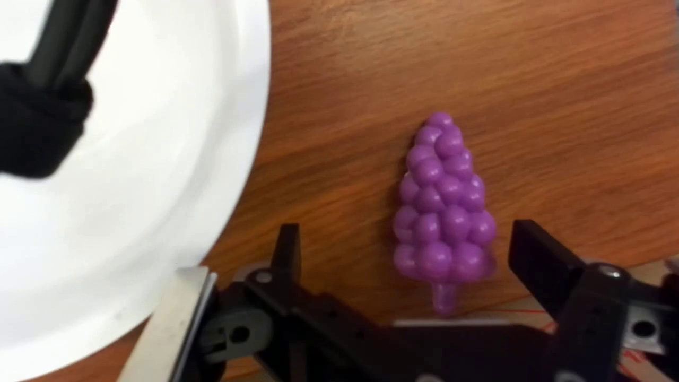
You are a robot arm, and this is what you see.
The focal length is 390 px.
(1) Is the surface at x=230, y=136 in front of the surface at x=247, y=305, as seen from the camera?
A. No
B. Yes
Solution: A
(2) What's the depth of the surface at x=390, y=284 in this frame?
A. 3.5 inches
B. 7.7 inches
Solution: B
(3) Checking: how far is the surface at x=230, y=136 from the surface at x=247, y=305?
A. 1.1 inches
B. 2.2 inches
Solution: B
